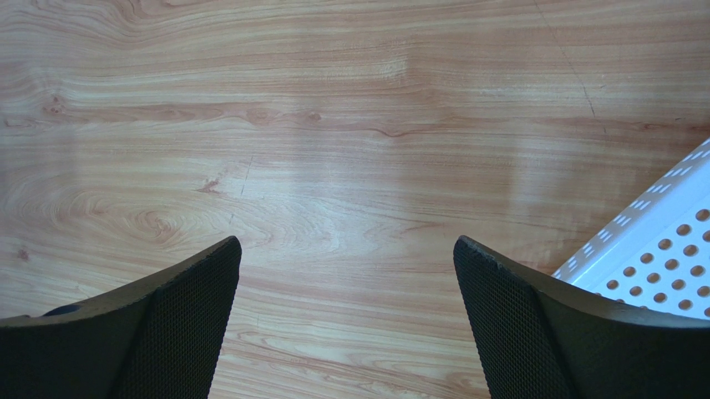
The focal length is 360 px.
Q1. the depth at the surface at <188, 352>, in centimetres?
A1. I'd say 10 cm.

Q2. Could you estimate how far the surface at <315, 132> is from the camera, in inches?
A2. That's 11 in.

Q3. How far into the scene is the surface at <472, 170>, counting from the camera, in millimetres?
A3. Roughly 237 mm from the viewpoint.

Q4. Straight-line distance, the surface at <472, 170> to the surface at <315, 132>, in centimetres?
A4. Straight line: 12 cm.

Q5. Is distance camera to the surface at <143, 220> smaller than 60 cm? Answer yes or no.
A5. Yes

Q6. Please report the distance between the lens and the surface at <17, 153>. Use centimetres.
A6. It's roughly 37 cm from the lens.

